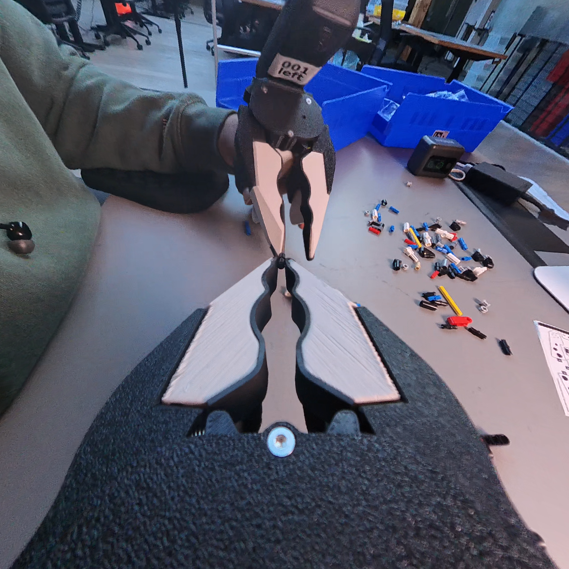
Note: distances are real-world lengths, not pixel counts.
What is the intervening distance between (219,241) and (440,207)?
0.376m

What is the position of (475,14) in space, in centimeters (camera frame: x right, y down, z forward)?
(339.2, -478.4, 434.1)

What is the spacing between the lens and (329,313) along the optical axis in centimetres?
9.4

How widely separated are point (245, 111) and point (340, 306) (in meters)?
0.203

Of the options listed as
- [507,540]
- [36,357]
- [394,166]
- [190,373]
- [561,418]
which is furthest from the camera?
[394,166]

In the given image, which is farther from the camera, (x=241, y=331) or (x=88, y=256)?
(x=88, y=256)

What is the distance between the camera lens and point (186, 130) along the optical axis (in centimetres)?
28.0

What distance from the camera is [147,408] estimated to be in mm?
61

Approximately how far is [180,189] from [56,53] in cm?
18.1

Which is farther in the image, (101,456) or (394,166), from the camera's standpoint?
(394,166)

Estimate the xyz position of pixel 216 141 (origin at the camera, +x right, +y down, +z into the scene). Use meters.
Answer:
(-0.078, -0.161, 0.275)

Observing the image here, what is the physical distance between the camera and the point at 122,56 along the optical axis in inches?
117.25

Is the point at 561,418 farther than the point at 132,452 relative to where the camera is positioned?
Yes

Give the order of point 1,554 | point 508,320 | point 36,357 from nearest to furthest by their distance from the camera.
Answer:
point 1,554 < point 36,357 < point 508,320

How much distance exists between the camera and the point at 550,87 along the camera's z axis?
347.8 centimetres

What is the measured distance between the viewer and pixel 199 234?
287 millimetres

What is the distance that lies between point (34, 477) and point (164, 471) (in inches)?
6.72

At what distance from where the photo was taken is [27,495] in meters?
0.135

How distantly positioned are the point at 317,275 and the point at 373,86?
0.499 m

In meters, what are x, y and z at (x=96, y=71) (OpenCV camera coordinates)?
(-0.220, -0.250, 0.285)

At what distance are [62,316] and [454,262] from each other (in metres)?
0.428

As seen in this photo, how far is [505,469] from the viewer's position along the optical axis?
0.588 ft

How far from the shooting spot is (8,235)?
169 mm
